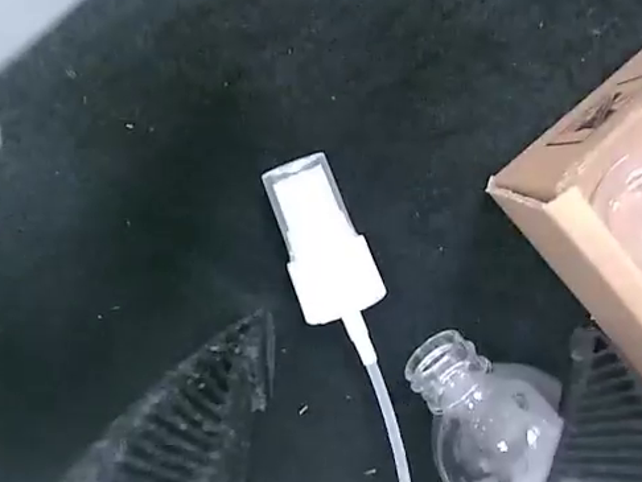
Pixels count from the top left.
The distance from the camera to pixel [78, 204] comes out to 7in.
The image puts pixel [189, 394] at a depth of 4in.
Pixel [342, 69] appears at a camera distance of 6in.
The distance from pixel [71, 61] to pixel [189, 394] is 4in.
